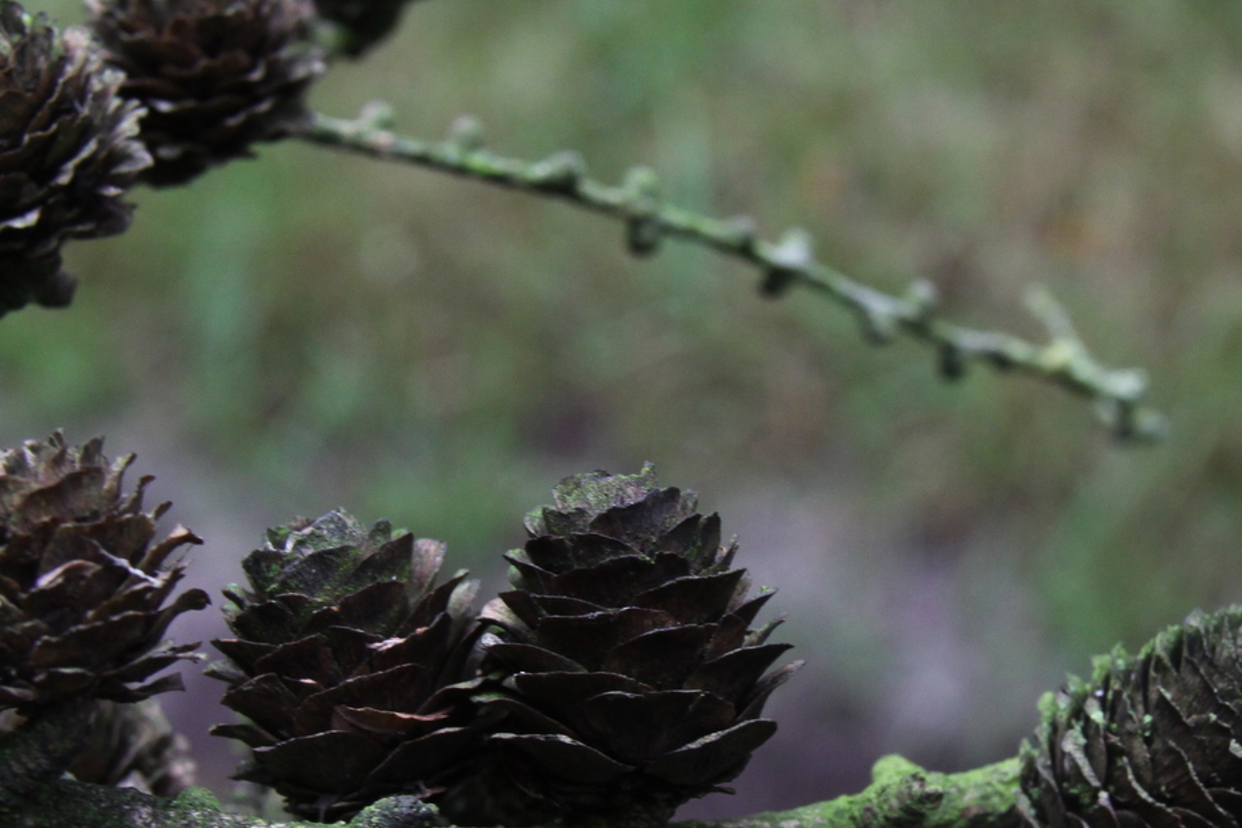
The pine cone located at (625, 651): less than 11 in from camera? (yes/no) Yes
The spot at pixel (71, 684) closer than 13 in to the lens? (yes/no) Yes
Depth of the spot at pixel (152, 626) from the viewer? From the viewpoint of this photo, the spot at pixel (152, 626) is 7.6 in away.
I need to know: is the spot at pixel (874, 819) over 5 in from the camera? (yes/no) Yes
